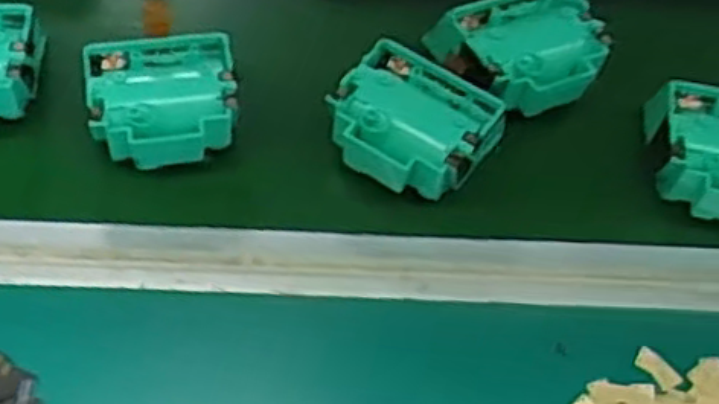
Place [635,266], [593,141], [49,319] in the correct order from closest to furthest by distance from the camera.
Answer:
1. [49,319]
2. [635,266]
3. [593,141]

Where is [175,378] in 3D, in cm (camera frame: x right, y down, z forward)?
(-8.2, 7.9, 41.6)

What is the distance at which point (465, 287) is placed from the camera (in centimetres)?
45.6

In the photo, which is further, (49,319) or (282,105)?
(282,105)

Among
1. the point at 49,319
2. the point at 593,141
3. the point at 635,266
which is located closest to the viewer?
the point at 49,319

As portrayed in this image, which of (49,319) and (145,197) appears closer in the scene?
(49,319)

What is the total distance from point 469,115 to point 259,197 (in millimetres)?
113

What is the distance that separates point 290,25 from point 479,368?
22.7 cm

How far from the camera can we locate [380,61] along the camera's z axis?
1.627 feet

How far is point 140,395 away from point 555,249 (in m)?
0.21

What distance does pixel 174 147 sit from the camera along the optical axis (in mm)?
455

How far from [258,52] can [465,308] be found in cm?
19.0

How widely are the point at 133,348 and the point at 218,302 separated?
0.04 metres

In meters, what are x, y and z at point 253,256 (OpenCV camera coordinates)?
(-0.051, 0.026, 0.455)

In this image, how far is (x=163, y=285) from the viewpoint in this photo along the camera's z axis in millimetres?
442

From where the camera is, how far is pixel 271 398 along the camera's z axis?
1.357ft

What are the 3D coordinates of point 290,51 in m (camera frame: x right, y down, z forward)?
(-0.039, -0.084, 0.531)

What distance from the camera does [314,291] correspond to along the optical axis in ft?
1.46

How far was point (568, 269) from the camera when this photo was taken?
46.5 centimetres

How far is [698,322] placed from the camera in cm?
45.2

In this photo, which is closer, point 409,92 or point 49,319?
point 49,319

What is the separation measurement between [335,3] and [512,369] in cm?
23.9

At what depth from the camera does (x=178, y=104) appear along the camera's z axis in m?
0.46
